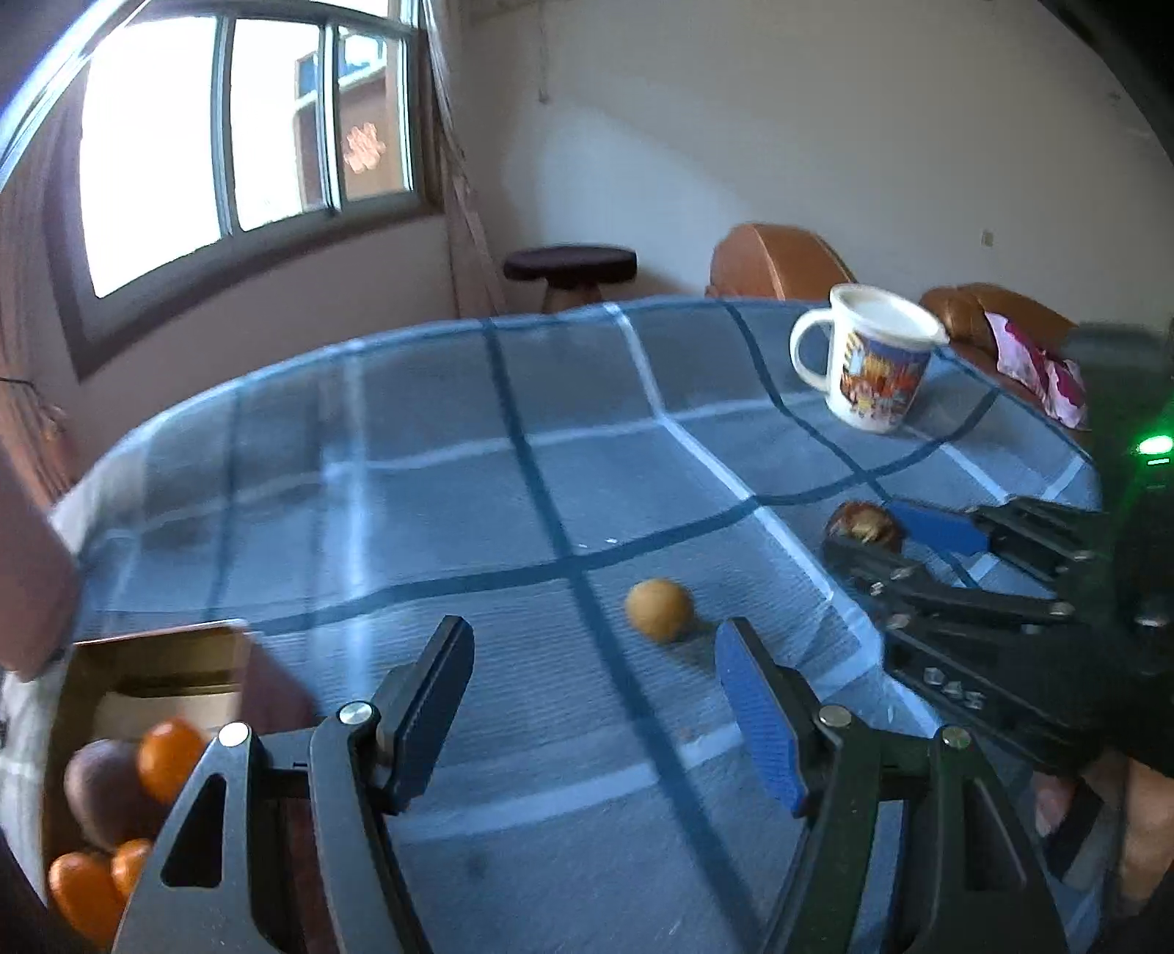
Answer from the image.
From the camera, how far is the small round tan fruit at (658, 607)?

16.8 centimetres.

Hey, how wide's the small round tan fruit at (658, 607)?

2.7 centimetres.

